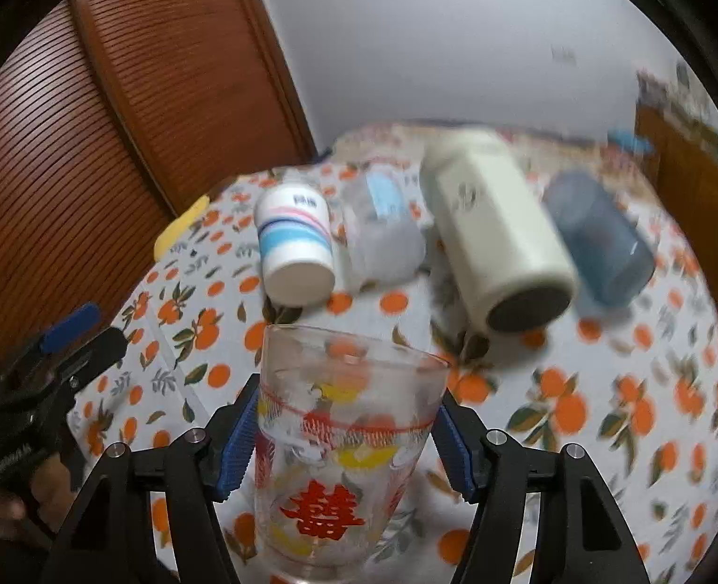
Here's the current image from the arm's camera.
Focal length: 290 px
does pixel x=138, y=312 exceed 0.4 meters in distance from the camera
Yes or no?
No

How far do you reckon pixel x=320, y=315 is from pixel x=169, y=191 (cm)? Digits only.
75

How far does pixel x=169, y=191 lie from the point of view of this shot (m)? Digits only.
0.66

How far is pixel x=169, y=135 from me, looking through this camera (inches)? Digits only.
24

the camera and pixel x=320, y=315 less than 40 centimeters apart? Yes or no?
Yes

